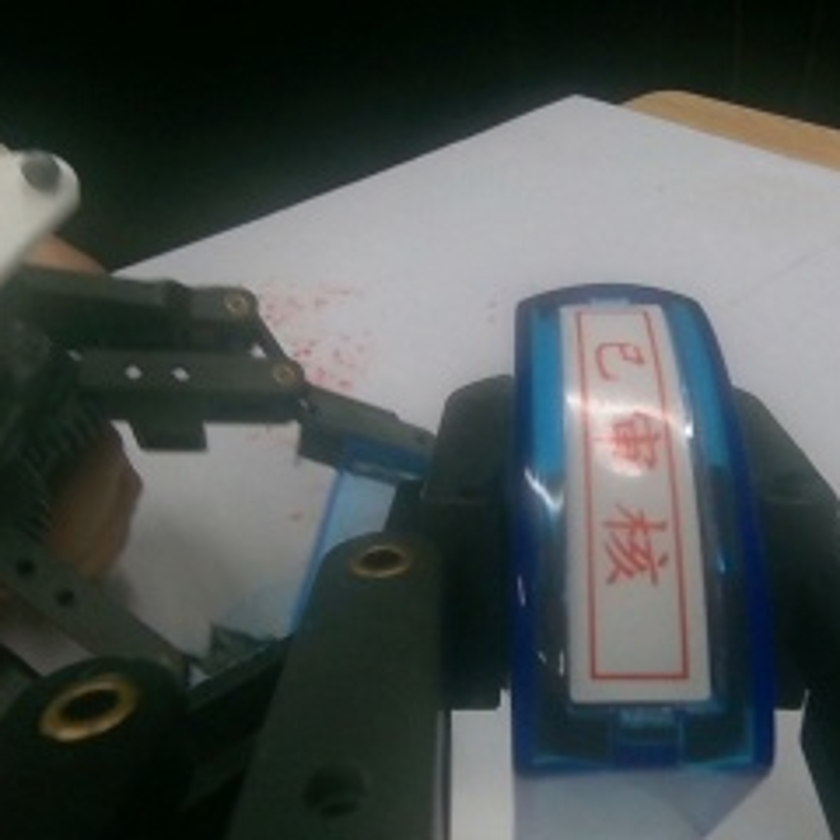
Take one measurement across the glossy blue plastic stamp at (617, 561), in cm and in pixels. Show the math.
Actual size ≈ 2.4 cm
Edges: (516, 561), (761, 561)
Size in the image = 761 − 516 = 245 px
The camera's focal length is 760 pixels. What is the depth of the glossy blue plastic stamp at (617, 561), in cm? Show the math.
Depth = focal length × actual size ÷ size in the image = 760 × 2.4 ÷ 245 = 7.4 cm
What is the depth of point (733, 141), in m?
0.492
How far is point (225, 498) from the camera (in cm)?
28.4
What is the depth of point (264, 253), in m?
0.433
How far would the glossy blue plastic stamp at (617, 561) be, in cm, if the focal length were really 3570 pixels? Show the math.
Depth = focal length × actual size ÷ size in the image = 3570 × 2.4 ÷ 245 = 35.0 cm
